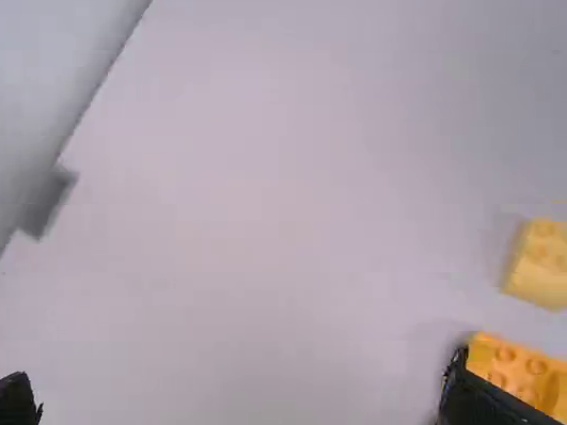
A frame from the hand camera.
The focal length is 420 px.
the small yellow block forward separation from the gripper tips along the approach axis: 14.4 centimeters
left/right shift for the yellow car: Right 15.5 centimeters
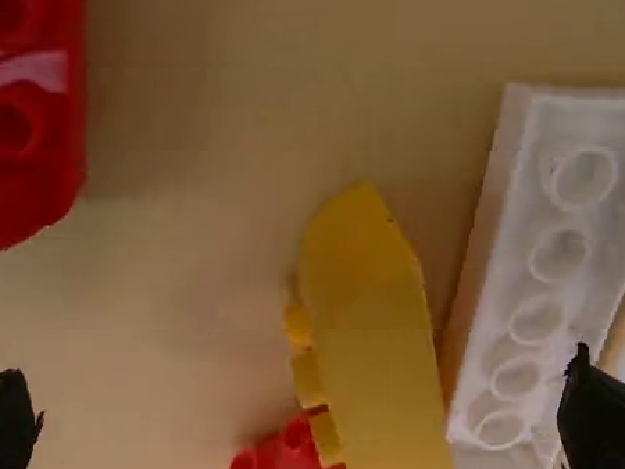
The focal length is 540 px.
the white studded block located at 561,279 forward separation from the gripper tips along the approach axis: 2.2 centimeters
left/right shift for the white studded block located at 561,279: Right 5.4 centimeters
